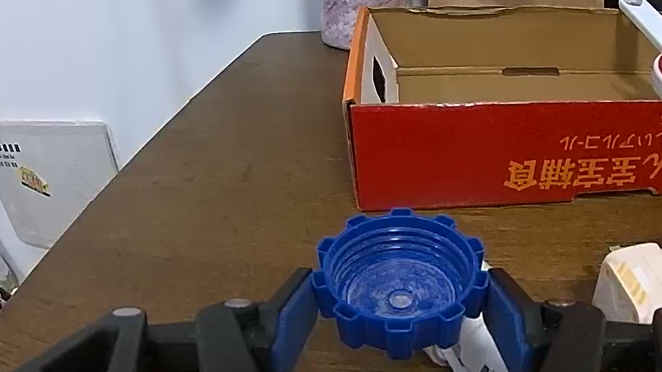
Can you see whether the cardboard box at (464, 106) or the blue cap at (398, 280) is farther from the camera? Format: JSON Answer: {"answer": "cardboard box"}
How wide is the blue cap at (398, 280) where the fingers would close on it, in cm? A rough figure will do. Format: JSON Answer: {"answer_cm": 5}
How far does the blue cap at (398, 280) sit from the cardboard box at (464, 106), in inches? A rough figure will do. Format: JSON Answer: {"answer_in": 5}
